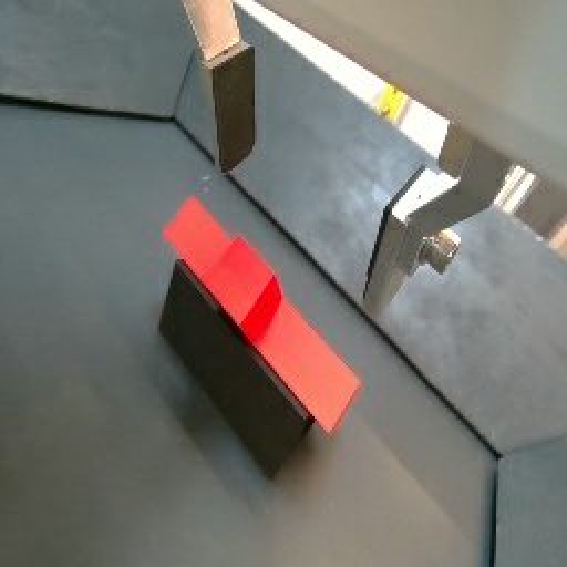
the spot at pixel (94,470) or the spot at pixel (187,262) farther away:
the spot at pixel (187,262)
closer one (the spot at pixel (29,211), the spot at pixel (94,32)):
the spot at pixel (29,211)
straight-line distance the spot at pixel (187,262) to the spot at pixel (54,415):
10.4 centimetres
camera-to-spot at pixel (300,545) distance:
20.7 centimetres
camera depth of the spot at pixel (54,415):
19.0 centimetres
